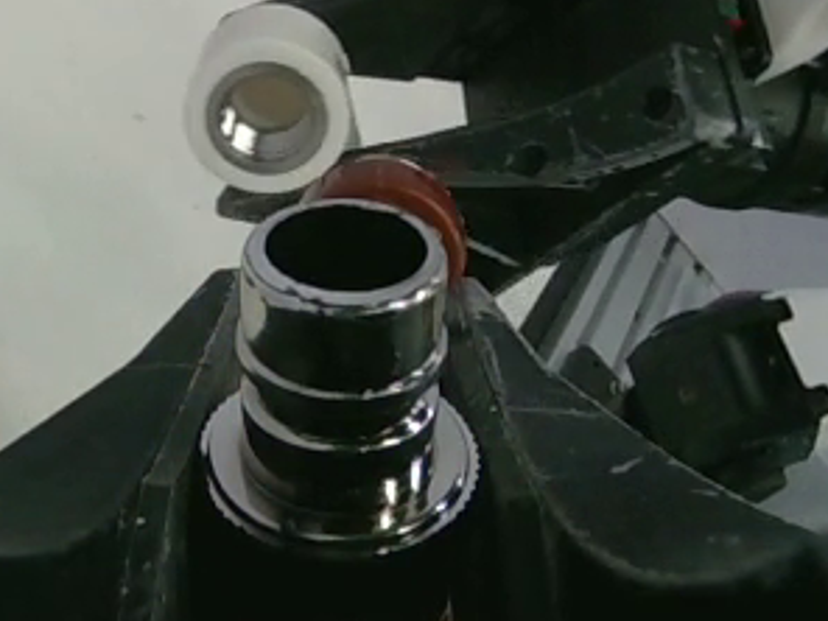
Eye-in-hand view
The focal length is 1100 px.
The small white elbow fitting at (269, 102) width? Close to 3.8 centimetres.
